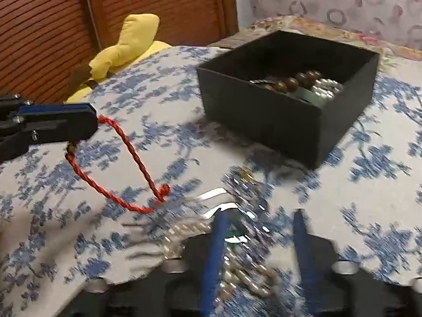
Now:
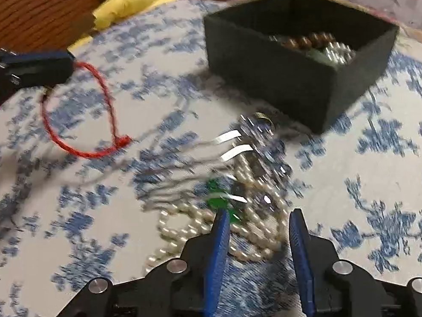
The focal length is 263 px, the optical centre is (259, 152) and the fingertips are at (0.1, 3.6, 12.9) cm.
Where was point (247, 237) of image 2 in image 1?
[256, 269]
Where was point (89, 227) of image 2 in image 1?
[107, 271]
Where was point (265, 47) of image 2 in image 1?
[255, 93]
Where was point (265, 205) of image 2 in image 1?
[268, 240]
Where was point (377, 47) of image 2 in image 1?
[362, 77]
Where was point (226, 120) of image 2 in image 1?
[226, 164]
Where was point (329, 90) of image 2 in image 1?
[318, 128]
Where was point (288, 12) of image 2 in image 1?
[274, 53]
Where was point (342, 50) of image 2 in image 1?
[329, 84]
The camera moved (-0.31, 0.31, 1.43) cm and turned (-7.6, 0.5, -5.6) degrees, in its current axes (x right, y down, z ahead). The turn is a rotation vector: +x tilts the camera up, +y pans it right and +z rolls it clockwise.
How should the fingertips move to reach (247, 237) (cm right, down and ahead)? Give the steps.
In image 1: (256, 269)
Lens distortion: small
With the camera's turn undone = (256, 269) rotated by (7.6, -0.5, 5.6) degrees = (245, 228)
Parallax in y = 228 - 237 = -9 px, too small to triangulate
Depth by eye ≈ 13.5 cm
Right of the camera = (x - centre x) · depth / focal length = (247 - 259) · 13.5 / 263 = -0.6 cm
Down from the camera = (y - centre y) · depth / focal length = (237 - 152) · 13.5 / 263 = 4.4 cm
From the fingertips = (right, down, depth) - fingertips = (-0.6, 4.4, 13.5) - (0.1, 3.6, 12.9) = (-0.7, 0.8, 0.6) cm
Between the fingers? yes
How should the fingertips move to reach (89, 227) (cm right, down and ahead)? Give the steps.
In image 1: (107, 271)
Lens distortion: too large to triangulate
Depth by eye ≈ 13.5 cm
Right of the camera ≈ -10.7 cm
Down from the camera ≈ 4.7 cm
From the fingertips = (right, down, depth) - fingertips = (-10.7, 4.7, 13.5) - (0.1, 3.6, 12.9) = (-10.8, 1.1, 0.6) cm
Between the fingers? no
